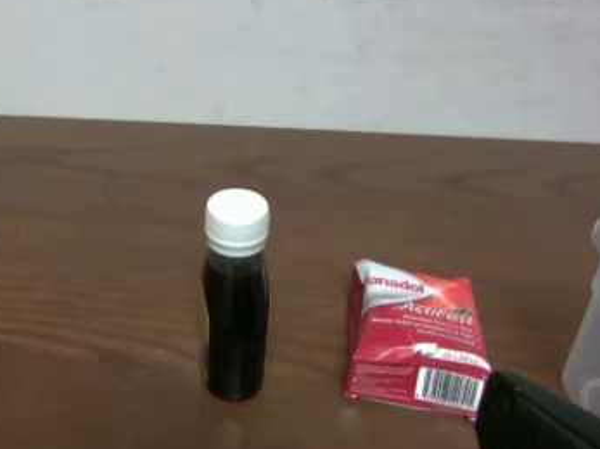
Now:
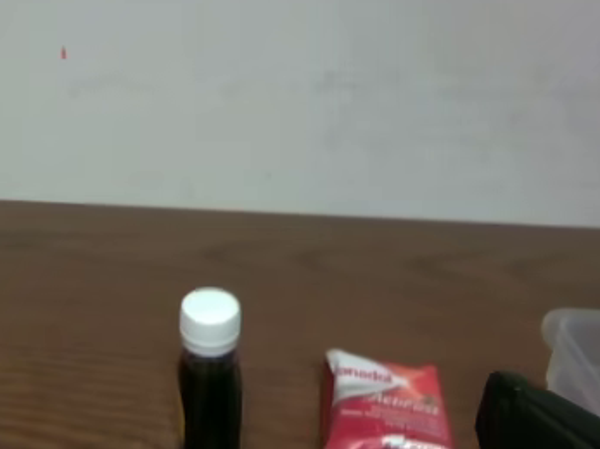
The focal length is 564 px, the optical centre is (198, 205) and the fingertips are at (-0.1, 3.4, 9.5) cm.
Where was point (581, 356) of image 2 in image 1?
out of view
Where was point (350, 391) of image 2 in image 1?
[380, 299]
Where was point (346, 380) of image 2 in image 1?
[376, 289]
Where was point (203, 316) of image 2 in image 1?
[230, 216]
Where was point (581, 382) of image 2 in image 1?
out of view
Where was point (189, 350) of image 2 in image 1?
[215, 251]
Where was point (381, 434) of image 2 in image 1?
[412, 341]
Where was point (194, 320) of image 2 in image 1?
[220, 220]
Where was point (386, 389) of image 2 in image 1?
[418, 298]
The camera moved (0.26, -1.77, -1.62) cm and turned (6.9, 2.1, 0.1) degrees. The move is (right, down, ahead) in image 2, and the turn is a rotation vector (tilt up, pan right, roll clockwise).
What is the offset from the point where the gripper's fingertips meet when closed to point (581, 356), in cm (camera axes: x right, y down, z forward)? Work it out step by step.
In image 1: out of view, so can't triangulate
Estimated depth ≈ 26.6 cm
Right of the camera ≈ 18.3 cm
Down from the camera ≈ 7.3 cm
From the fingertips = (right, down, depth) − fingertips = (18.3, 7.3, 26.6) − (-0.1, 3.4, 9.5) = (18.4, 3.9, 17.1) cm
Would the fingertips close on that exact spot? no
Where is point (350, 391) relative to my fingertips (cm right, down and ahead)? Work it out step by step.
In image 1: (380, 299)
Lens distortion: small
With the camera's turn undone = (380, 299) rotated by (-6.9, -2.1, -0.1) degrees = (362, 369)
Parallax in y = 369 − 391 = -22 px
Pixels from centre = 369 − 205 = 164 px
Depth = (focal length × move down − pixels from centre × move ahead) ÷ parallax = (564 × (-1.77) − 164 × (-1.62)) ÷ (-22) = (-998.28 − (-265.68)) ÷ (-22) = -732.6 ÷ (-22) = 33.3 cm
Right of the camera = (x − centre x) × depth ÷ focal length = (350 − 198) × 33.3 ÷ 564 = 9.0 cm
Down from the camera = (y − centre y) × depth ÷ focal length = (391 − 205) × 33.3 ÷ 564 = 11.0 cm
From the fingertips = (right, down, depth) − fingertips = (9.0, 11.0, 33.3) − (-0.1, 3.4, 9.5) = (9.1, 7.6, 23.8) cm
Would the fingertips close on that exact spot? no
